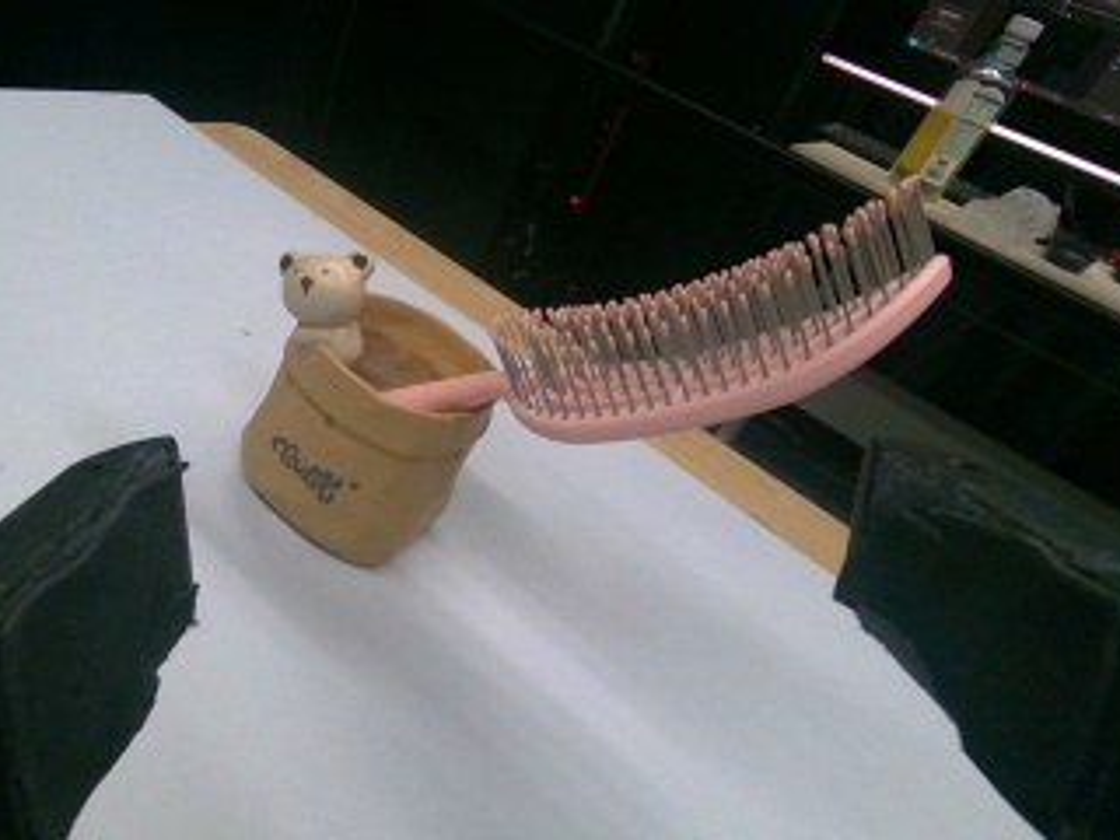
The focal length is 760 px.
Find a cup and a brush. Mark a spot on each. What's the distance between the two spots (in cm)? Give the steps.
Cup: pixel (362, 460), depth ≈ 26.1 cm
Brush: pixel (719, 344), depth ≈ 19.7 cm
Difference in the image plane ≈ 10.5 cm
Depth difference = 26.1 - 19.7 = 6.4 cm
Total distance = √(difference in the image plane² + depth difference²) = √(10.5² + 6.4²) = 12.3 cm
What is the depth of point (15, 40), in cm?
113.1
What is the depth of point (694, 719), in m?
0.287
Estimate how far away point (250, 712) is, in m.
0.230
